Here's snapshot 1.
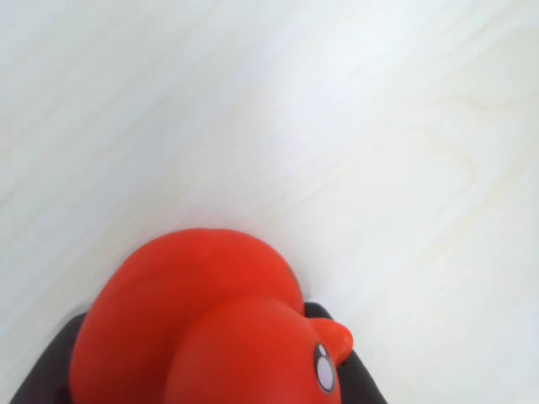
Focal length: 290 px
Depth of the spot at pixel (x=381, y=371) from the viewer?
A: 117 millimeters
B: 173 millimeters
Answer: A
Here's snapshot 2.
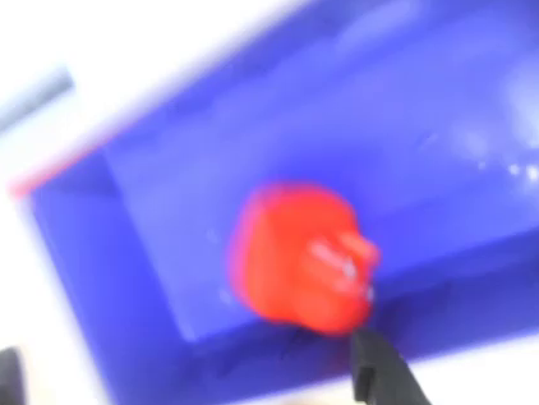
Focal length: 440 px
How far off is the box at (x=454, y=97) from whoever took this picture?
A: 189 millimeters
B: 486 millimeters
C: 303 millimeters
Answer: A
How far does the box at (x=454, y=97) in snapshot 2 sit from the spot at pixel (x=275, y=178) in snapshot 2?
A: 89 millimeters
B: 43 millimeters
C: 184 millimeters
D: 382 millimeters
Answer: A
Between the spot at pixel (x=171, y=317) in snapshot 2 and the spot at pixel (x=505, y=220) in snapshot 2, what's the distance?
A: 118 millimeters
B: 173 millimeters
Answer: B
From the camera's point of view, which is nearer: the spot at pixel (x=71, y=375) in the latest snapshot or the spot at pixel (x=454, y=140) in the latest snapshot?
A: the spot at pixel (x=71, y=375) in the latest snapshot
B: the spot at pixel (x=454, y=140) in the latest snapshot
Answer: B
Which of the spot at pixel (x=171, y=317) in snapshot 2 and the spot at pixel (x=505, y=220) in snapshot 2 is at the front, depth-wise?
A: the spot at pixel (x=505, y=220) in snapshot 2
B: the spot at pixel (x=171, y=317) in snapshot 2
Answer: A
